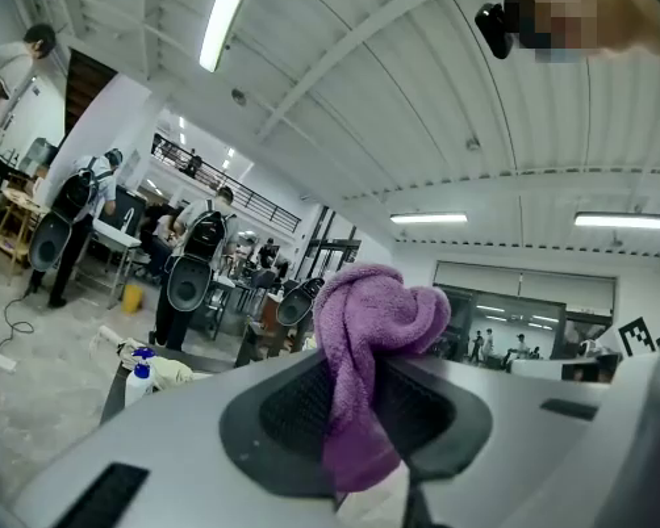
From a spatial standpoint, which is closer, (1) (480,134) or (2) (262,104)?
(1) (480,134)

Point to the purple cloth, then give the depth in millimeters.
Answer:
(371, 351), 88 millimeters

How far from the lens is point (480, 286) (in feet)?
10.833

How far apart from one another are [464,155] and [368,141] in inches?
42.44

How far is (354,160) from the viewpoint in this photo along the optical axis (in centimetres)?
248.7

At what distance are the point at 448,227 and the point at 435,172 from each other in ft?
4.826

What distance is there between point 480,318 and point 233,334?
435.4cm

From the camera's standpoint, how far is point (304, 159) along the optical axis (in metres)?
2.848

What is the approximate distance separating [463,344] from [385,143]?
382.3 centimetres

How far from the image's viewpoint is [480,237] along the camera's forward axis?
3003 millimetres

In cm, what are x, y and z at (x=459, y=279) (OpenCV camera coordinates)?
(266.7, 34.1, 364.1)

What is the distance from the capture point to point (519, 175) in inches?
57.01

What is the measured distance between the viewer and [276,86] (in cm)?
162.6

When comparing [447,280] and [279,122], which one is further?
[447,280]

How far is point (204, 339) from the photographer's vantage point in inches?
88.66

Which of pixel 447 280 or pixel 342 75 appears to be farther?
pixel 447 280

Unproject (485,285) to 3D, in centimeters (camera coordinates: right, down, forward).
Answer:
(301.3, 46.1, 322.9)

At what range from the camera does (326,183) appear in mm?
3339
